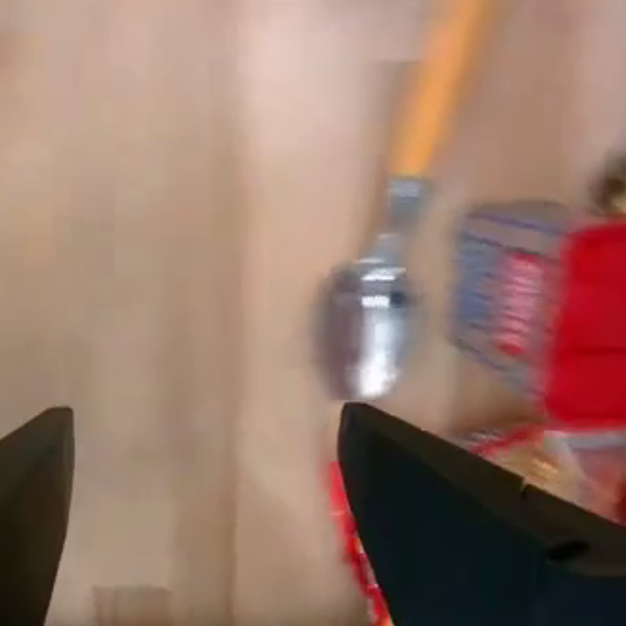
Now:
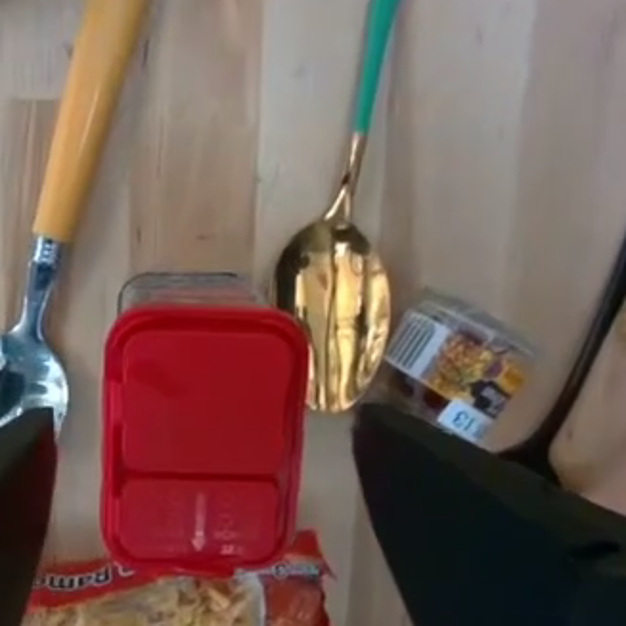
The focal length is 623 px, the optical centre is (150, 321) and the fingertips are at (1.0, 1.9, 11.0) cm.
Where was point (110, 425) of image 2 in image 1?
[550, 320]
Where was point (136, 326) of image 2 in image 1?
[590, 241]
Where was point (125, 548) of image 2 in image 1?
[567, 406]
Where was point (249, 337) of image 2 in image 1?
out of view
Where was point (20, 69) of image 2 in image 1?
[380, 36]
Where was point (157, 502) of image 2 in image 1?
[599, 369]
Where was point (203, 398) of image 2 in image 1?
out of view
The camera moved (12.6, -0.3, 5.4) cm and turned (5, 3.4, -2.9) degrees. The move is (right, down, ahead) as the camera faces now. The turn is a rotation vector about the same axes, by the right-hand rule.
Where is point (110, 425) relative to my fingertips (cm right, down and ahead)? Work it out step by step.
Match in image 1: (550, 320)
Lens distortion: small
With the camera's turn undone = (550, 320) rotated by (-5, -3.4, 2.9) degrees = (500, 392)
Shift in x = 500 − 110 = 390 px
Pixels from centre = 500 − 150 = 350 px
Depth = (focal length × move right − pixels from centre × move ahead) / shift = (623 × 12.6 − 350 × 5.4) / 390 = (7849.8 − 1890) / 390 = 5959.8 / 390 = 15.3 cm
Right of the camera = (x − centre x) × depth / focal length = (110 − 150) × 15.3 / 623 = -1.0 cm
Down from the camera = (y − centre y) × depth / focal length = (425 − 321) × 15.3 / 623 = 2.6 cm
Offset = (right, down, depth) − fingertips = (-1.0, 2.6, 15.3) − (1.0, 1.9, 11.0) = (-2.0, 0.7, 4.3) cm
Would the fingertips close on that exact spot? no
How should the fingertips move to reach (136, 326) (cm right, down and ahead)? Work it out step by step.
Match in image 1: (590, 241)
Lens distortion: small
With the camera's turn undone = (590, 241) rotated by (-5, -3.4, 2.9) degrees = (536, 318)
Shift in x = 536 − 136 = 400 px
Pixels from centre = 536 − 150 = 386 px
Depth = (focal length × move right − pixels from centre × move ahead) / shift = (623 × 12.6 − 386 × 5.4) / 400 = (7849.8 − 2084.4) / 400 = 5765.4 / 400 = 14.4 cm
Right of the camera = (x − centre x) × depth / focal length = (136 − 150) × 14.4 / 623 = -0.3 cm
Down from the camera = (y − centre y) × depth / focal length = (326 − 321) × 14.4 / 623 = 0.1 cm
Offset = (right, down, depth) − fingertips = (-0.3, 0.1, 14.4) − (1.0, 1.9, 11.0) = (-1.3, -1.8, 3.4) cm
Would the fingertips close on that exact spot? no
